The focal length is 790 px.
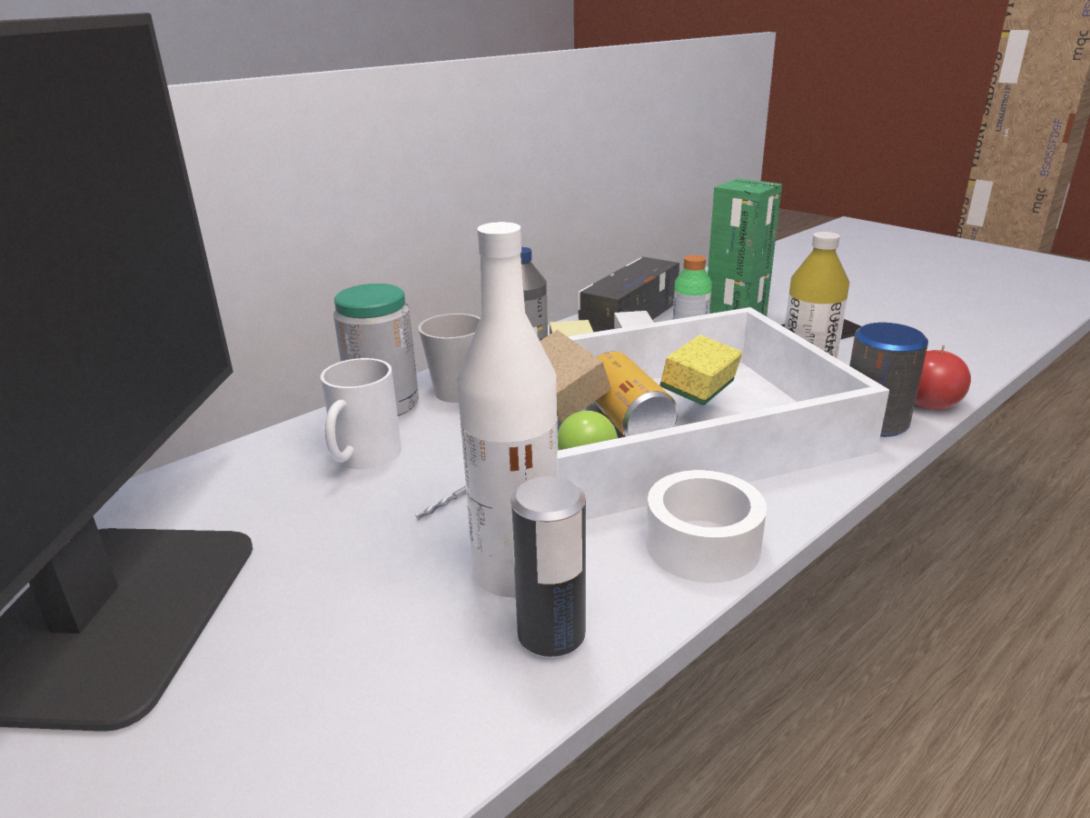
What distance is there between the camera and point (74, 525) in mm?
596

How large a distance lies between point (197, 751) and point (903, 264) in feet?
4.356

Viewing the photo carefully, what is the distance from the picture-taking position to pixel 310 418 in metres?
0.946

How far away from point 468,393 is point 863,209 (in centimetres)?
387.8

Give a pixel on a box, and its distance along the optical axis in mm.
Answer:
(743,244), 1090 mm

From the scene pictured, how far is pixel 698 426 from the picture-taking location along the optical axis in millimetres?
754

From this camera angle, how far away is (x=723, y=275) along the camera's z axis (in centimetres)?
112.9

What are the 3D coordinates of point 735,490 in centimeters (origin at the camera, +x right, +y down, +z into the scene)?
(17.2, 7.3, 71.3)

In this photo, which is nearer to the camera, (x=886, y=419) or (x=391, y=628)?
(x=391, y=628)

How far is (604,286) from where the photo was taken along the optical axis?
1.138m

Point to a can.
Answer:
[635,398]

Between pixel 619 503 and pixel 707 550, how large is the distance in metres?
0.124

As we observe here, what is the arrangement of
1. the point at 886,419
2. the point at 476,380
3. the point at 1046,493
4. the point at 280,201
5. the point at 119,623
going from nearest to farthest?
the point at 476,380 → the point at 119,623 → the point at 886,419 → the point at 280,201 → the point at 1046,493

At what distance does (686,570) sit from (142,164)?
58.0 cm

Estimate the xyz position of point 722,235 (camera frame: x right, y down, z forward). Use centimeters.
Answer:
(24.9, -24.3, 110.6)

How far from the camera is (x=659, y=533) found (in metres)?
0.674

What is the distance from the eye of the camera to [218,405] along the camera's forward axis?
111.5cm

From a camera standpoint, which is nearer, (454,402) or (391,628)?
(391,628)

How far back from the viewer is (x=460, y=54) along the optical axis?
13.865 ft
